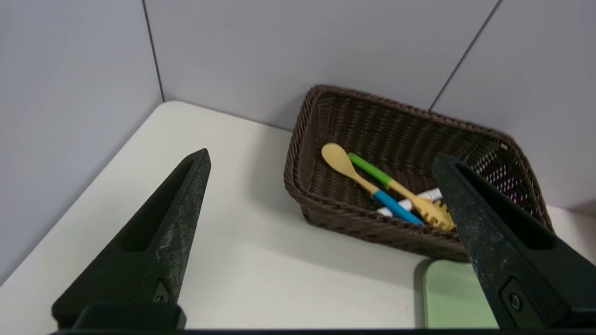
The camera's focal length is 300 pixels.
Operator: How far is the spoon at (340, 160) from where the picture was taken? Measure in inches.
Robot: 17.2 in.
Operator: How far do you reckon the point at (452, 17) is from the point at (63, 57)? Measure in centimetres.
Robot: 40.4 cm.
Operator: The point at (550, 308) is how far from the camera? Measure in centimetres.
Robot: 6.5 cm.
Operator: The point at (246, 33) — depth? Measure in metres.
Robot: 0.392 m.
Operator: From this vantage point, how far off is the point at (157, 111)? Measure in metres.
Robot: 0.477 m.
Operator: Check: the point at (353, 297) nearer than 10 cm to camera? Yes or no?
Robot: No.
